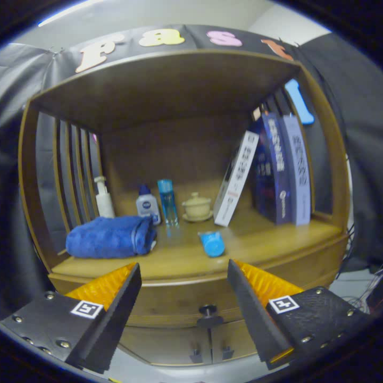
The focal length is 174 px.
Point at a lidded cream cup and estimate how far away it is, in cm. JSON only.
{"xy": [196, 207], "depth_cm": 44.1}
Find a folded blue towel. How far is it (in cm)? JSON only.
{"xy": [110, 238], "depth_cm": 27.4}
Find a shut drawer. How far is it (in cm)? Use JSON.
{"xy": [180, 306], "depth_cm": 20.5}
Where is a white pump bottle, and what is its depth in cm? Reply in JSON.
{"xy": [104, 198], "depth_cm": 44.4}
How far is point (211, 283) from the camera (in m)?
0.201
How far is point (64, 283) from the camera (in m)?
0.208
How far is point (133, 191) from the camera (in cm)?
54.1
